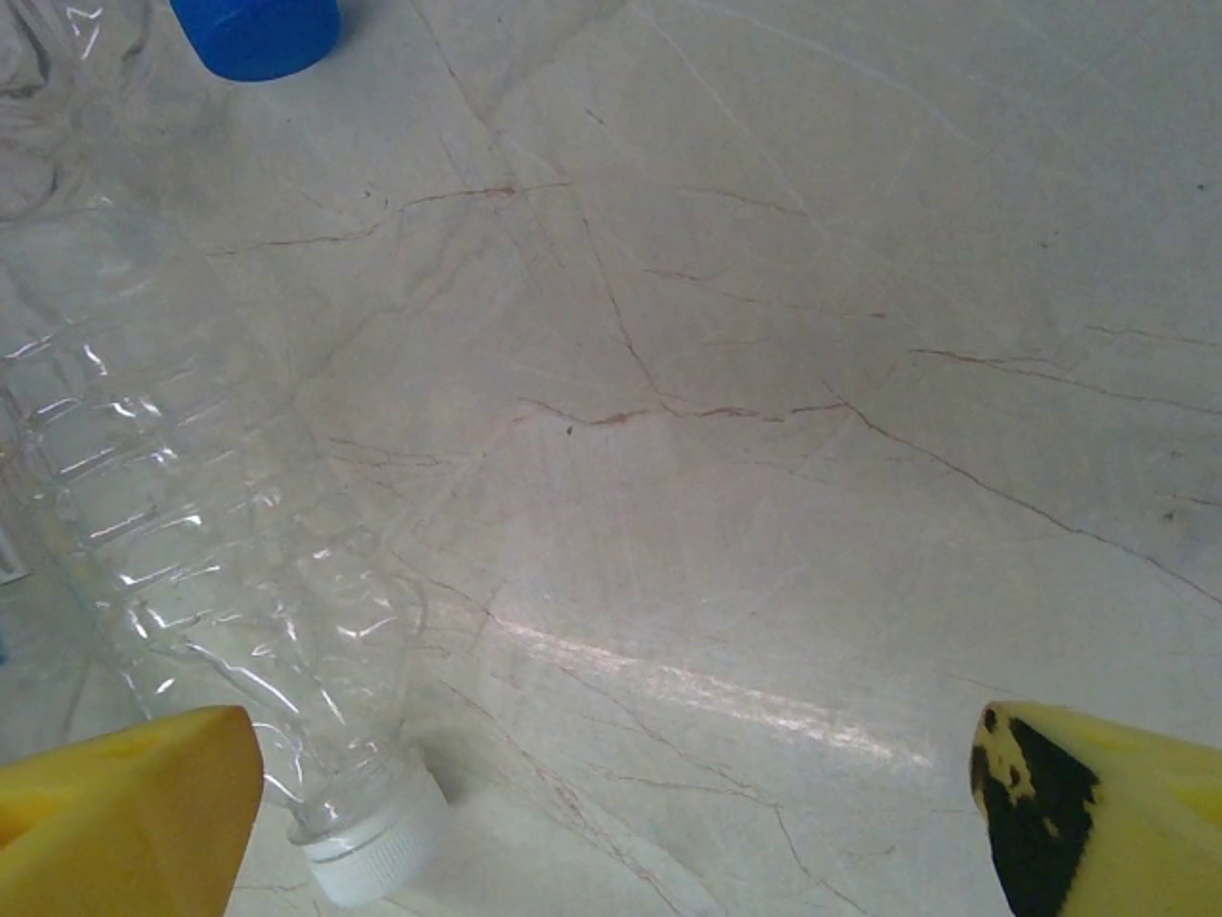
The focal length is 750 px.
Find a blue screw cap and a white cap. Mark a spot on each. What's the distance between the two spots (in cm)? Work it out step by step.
Blue screw cap: pixel (249, 39), depth ≈ 14.6 cm
White cap: pixel (371, 858), depth ≈ 16.2 cm
Difference across the image ≈ 17.0 cm
Depth difference = 16.2 - 14.6 = 1.6 cm
Total distance = √(difference across the image² + depth difference²) = √(17.0² + 1.6²) = 17.1 cm
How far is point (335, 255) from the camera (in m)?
0.176
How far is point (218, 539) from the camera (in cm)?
15.9
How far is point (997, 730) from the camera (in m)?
0.088
